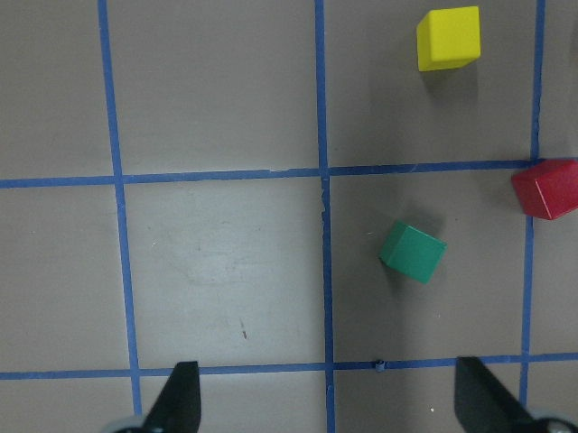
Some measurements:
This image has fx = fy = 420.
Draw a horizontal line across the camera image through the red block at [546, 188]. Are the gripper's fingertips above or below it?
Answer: below
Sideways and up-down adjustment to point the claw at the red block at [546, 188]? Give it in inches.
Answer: 9.9 in to the right, then 2.2 in up
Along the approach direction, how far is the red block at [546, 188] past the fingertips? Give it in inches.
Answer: 11.3 in
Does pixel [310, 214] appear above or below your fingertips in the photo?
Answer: above
